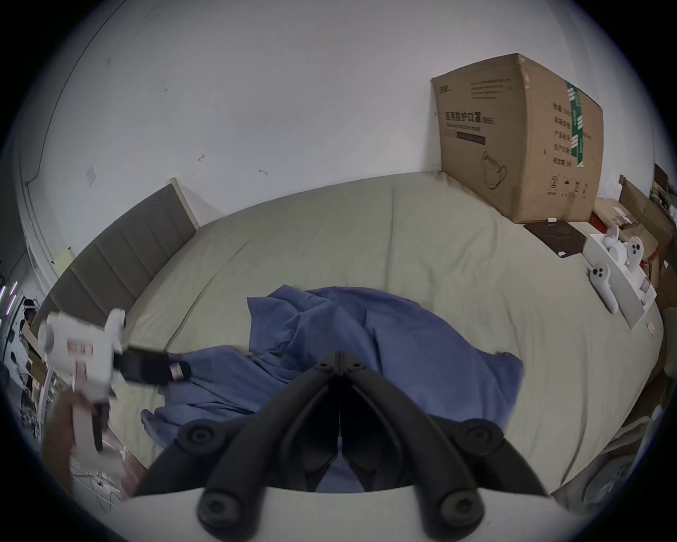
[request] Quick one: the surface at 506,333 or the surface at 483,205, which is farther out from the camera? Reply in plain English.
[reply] The surface at 483,205 is further.
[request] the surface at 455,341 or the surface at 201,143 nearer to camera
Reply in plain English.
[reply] The surface at 455,341 is closer.
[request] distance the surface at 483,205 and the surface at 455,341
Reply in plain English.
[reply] It's about 0.522 m.
